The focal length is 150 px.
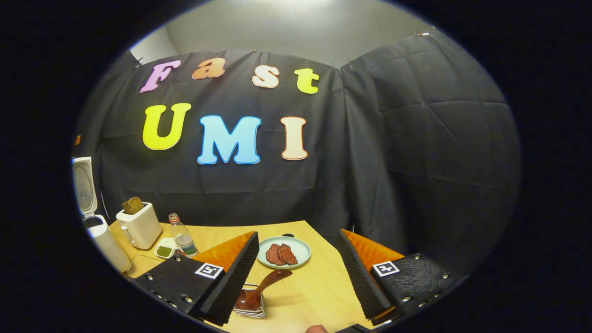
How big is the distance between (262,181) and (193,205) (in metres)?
0.425

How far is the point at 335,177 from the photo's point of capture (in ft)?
2.851

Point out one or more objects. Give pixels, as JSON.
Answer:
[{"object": "clear chopstick holder", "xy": [259, 313]}]

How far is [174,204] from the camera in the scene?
1.996ft

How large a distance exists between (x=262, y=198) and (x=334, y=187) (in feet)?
1.364

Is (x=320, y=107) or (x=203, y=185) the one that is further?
(x=320, y=107)

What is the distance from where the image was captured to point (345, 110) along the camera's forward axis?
3.053ft

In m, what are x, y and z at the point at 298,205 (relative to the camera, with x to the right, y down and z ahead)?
(0.012, 0.255, 0.848)

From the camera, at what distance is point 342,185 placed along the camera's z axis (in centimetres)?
85.7

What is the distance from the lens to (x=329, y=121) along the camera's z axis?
931mm

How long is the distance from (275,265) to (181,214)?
62.7 cm

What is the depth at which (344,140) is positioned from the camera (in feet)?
2.918

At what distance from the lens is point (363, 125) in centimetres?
83.4

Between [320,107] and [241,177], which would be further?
[320,107]

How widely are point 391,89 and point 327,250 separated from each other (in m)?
0.991

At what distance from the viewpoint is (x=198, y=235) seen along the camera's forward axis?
504 millimetres

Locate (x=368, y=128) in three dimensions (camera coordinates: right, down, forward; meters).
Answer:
(0.437, -0.260, 0.821)

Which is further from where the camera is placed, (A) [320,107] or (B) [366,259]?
(A) [320,107]
